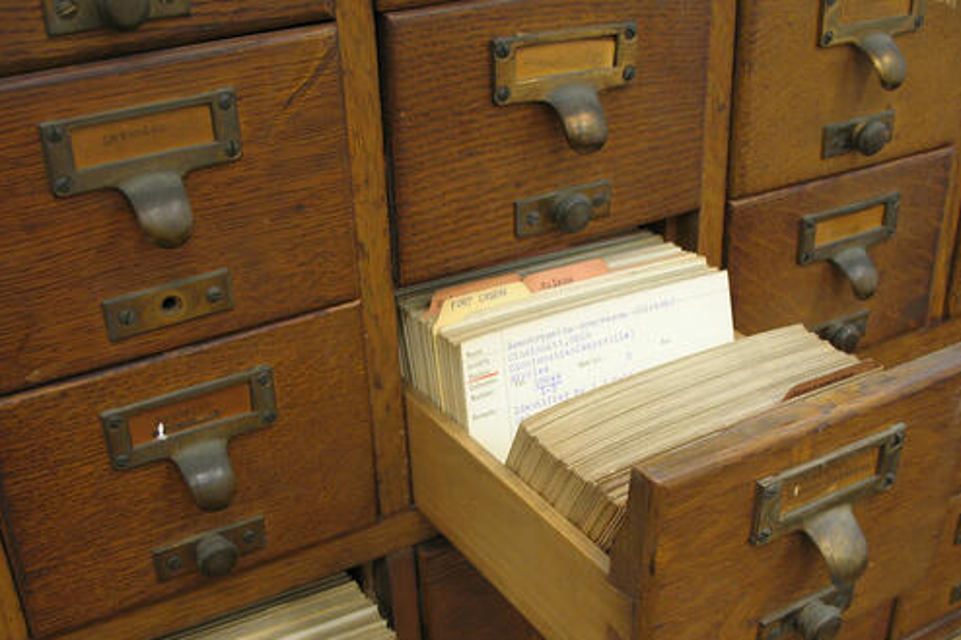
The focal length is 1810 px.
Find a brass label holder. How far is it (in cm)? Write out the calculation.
Pixel: (144, 156)
Endpoints: (47, 170), (240, 142)
Span in pixels = √((240 − 47)² + (170 − 142)²) = 195 px
True span ≈ 7.3 cm
Depth = focal length × true span / span in pixels = 1810 × 7.3 / 195 = 67.8 cm
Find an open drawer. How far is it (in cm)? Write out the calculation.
Pixel: (716, 532)
Endpoints: (491, 582), (950, 481)
Span in pixels = √((950 − 491)² + (582 − 481)²) = 470 px
True span ≈ 17.9 cm
Depth = focal length × true span / span in pixels = 1810 × 17.9 / 470 = 68.9 cm
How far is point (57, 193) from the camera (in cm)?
66.6
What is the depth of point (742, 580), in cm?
68.3
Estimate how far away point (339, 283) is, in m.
0.75
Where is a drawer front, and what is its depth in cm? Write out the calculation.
Pixel: (181, 481)
Endpoints: (6, 535), (364, 395)
Span in pixels = √((364 − 6)² + (535 − 395)²) = 384 px
True span ≈ 15.8 cm
Depth = focal length × true span / span in pixels = 1810 × 15.8 / 384 = 74.5 cm
